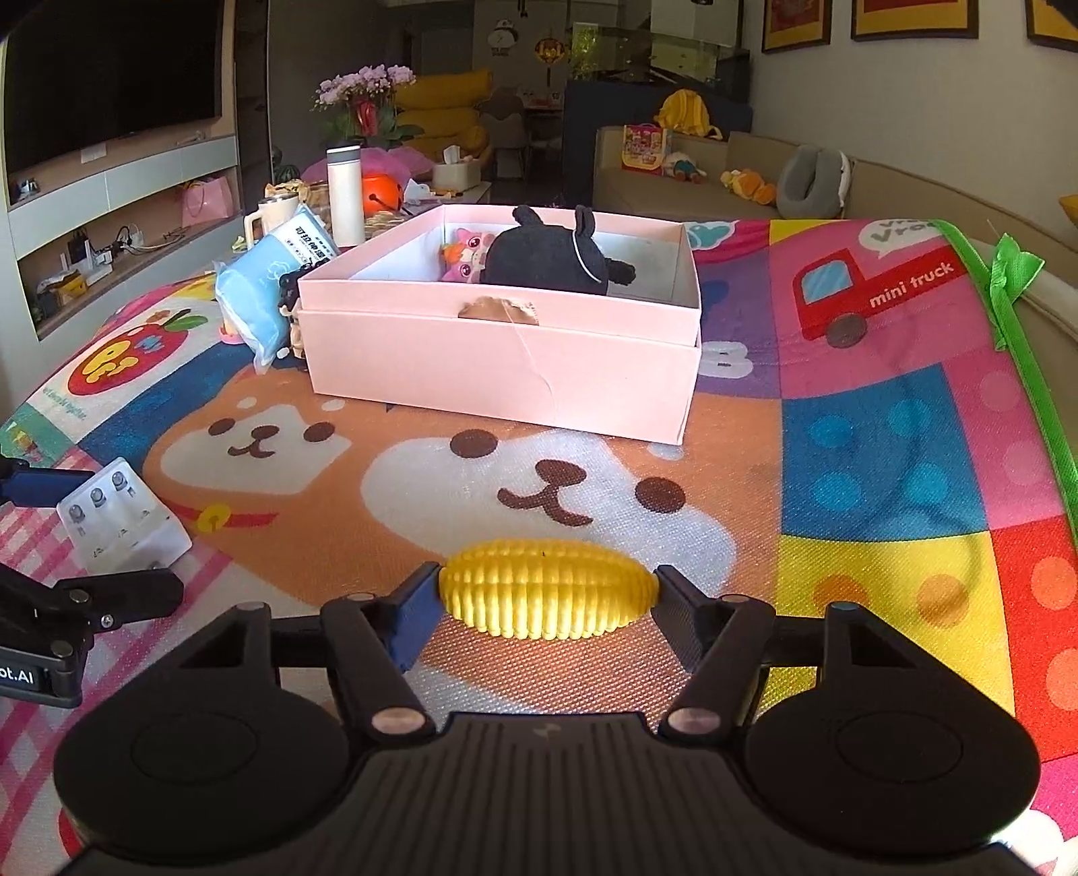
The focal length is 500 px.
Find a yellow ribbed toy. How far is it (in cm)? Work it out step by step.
Position in the image: (548, 597)
Endpoints: (548, 538), (548, 640)
Apparent span = 640 - 538 = 102 px
True span ≈ 2.5 cm
Depth = focal length × true span / apparent span = 500 × 2.5 / 102 = 12.3 cm
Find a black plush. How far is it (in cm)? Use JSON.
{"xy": [546, 260], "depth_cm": 28.7}
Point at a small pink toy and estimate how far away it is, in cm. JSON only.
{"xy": [465, 257], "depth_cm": 36.1}
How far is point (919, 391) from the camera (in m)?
0.204
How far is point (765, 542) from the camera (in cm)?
18.7
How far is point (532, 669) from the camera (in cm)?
14.4
